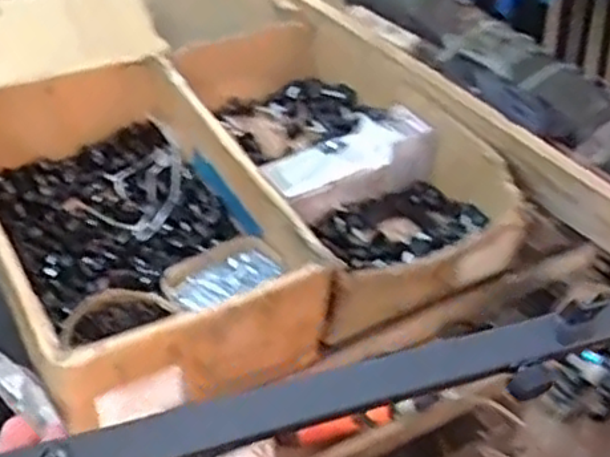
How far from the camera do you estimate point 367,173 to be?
49.11 inches

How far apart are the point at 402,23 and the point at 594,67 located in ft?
2.84

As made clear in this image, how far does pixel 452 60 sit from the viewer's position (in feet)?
4.44

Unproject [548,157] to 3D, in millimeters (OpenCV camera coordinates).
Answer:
(329, -97, 1134)

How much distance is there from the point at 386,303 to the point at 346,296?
56 mm

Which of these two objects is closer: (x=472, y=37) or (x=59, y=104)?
(x=59, y=104)

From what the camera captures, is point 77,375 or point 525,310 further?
point 525,310

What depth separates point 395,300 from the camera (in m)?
1.06

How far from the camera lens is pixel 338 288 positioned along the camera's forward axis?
102.7 centimetres

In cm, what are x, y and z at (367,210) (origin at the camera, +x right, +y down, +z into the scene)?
(9.4, -2.7, 124.8)

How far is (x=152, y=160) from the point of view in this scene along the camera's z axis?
1.24 metres

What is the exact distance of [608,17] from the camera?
1.96 metres

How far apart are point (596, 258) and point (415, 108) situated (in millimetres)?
352

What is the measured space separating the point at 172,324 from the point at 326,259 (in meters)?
0.20

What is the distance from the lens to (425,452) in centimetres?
140.5

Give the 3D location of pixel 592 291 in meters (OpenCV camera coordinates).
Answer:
(0.415, 0.091, 1.214)

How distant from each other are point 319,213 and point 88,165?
0.37 m

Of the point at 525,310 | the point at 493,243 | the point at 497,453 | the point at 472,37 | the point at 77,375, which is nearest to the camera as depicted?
the point at 77,375

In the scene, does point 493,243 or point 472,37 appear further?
point 472,37

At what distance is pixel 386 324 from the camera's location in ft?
3.57

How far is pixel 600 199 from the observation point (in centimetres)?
111.1

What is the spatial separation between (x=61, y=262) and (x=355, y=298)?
42.0cm

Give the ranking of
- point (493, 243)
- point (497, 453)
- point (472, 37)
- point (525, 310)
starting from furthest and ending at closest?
point (497, 453) → point (472, 37) → point (525, 310) → point (493, 243)
